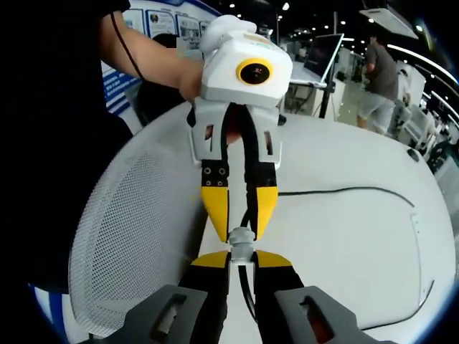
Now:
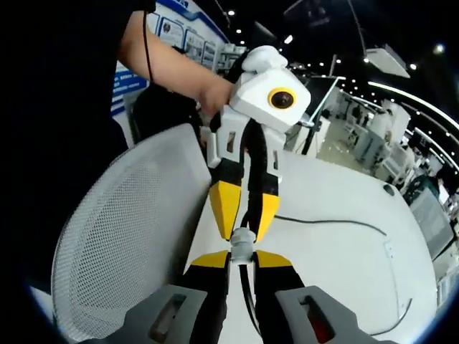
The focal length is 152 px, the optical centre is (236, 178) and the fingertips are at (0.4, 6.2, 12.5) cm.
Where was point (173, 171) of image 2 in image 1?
[178, 154]
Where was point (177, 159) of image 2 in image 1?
[181, 140]
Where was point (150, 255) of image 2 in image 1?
[163, 245]
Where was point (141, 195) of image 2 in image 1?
[147, 185]
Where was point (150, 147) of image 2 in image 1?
[150, 134]
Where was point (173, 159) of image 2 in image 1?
[178, 141]
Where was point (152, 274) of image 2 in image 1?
[166, 264]
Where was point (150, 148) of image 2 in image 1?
[150, 136]
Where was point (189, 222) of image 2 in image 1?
[201, 207]
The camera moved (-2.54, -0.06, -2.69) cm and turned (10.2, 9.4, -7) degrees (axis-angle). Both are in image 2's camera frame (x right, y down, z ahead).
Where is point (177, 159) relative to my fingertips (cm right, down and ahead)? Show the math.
Match in image 1: (181, 140)
Lens distortion: small
Without the rotation = (181, 140) rotated by (-10.2, -9.4, 7) degrees = (157, 158)
Disparity in x = 157 - 177 = -20 px
Pixels from centre = 157 - 236 = -79 px
Depth = (focal length · move right - pixels from centre · move ahead) / disparity = (152 · (-2.54) - (-79) · (-2.69)) / (-20) = (-386.08 - 212.51) / (-20) = -598.59 / (-20) = 29.9 cm
Right of the camera ≈ -12.3 cm
Down from the camera ≈ -3.9 cm
From the fingertips = (right, down, depth) - fingertips = (-12.3, -3.9, 29.9) - (0.4, 6.2, 12.5) = (-12.7, -10.1, 17.4) cm
Between the fingers? no
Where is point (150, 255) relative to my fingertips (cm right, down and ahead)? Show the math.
Match in image 1: (163, 245)
Lens distortion: too large to triangulate
Depth by eye ≈ 19.8 cm
Right of the camera ≈ -14.1 cm
Down from the camera ≈ 12.8 cm
From the fingertips = (right, down, depth) - fingertips = (-14.1, 12.8, 19.8) - (0.4, 6.2, 12.5) = (-14.5, 6.6, 7.3) cm
Between the fingers? no
